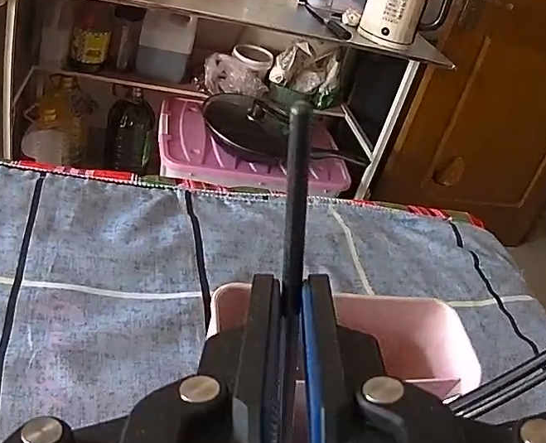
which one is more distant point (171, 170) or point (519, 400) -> Point (171, 170)
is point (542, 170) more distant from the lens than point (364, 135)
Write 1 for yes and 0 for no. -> 1
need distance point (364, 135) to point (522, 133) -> Roughly 0.61 metres
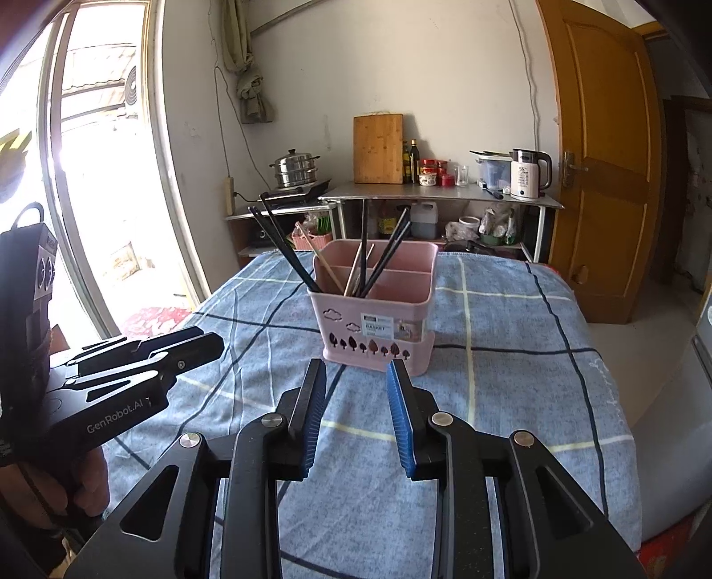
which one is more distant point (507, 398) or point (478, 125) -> Point (478, 125)
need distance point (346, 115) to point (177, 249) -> Roughly 1.31 metres
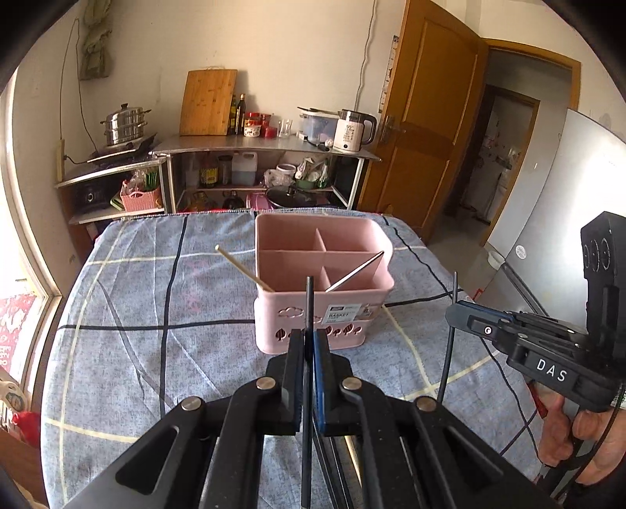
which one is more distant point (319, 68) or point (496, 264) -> Point (496, 264)
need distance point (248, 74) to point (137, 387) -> Roughly 1.61 metres
